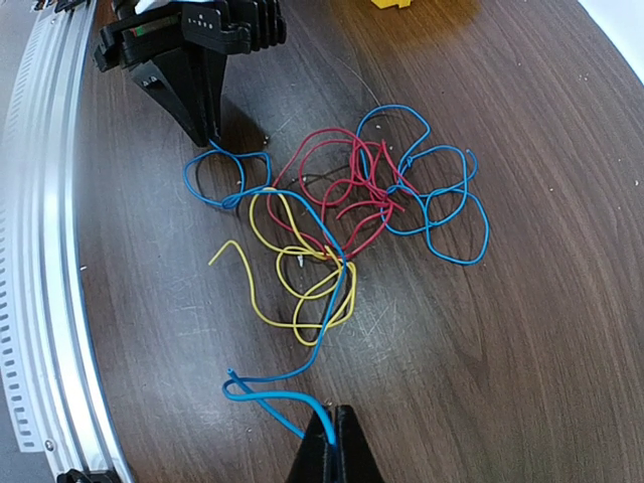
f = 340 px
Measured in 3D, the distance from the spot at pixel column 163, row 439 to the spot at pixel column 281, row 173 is 22 centimetres.
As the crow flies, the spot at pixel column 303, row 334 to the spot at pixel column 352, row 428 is 15 centimetres.
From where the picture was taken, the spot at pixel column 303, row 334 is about 22 centimetres away.
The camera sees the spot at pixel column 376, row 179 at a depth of 25 centimetres.
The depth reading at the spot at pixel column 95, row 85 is 28 centimetres.
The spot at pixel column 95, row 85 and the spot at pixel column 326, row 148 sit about 27 centimetres from each other.
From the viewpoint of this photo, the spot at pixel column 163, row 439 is 20 centimetres away.
